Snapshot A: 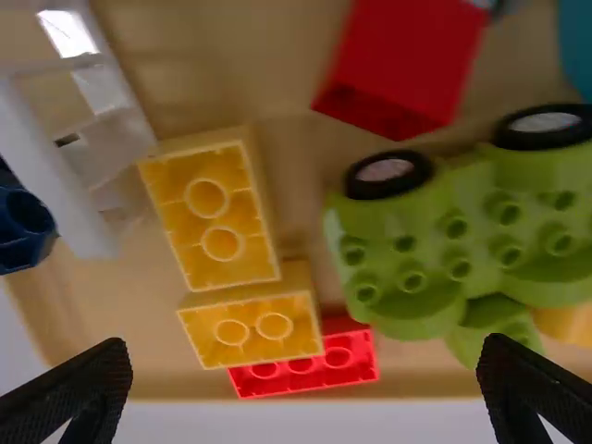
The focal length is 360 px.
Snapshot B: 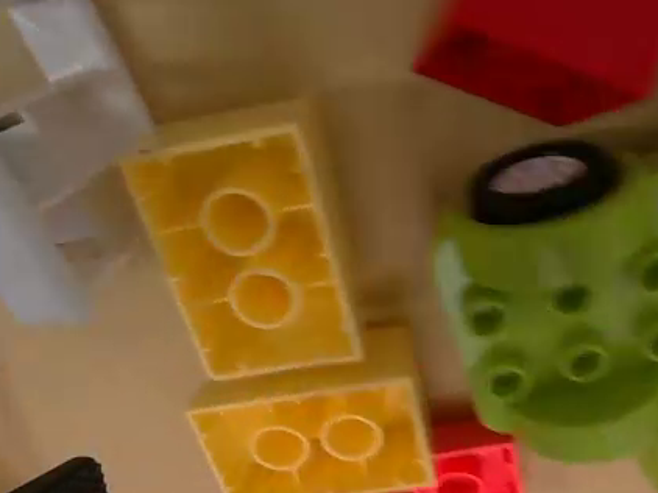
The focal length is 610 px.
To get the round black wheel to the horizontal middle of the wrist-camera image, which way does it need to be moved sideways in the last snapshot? Left.
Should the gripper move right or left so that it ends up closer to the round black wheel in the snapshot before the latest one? Right.
